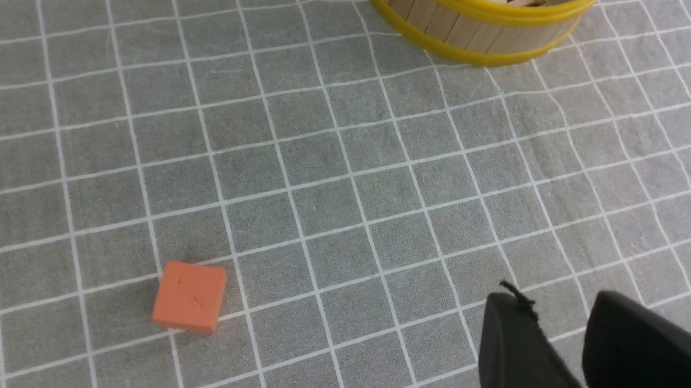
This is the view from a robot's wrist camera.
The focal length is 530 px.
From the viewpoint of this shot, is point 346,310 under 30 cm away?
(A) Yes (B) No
B
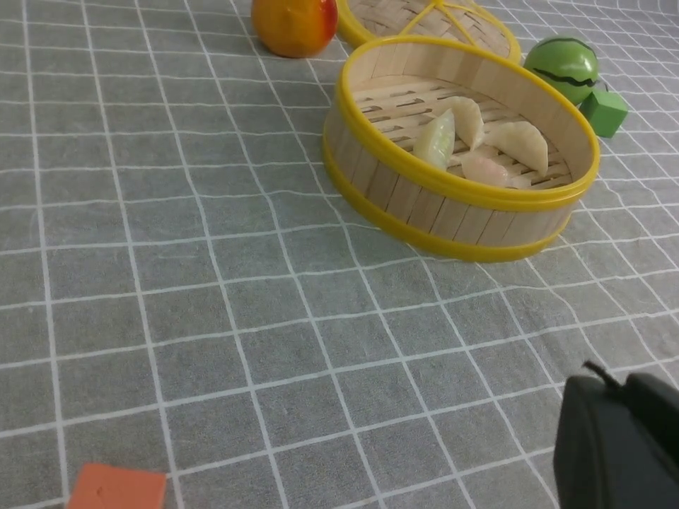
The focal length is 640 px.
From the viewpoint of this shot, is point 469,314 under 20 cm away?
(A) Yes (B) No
B
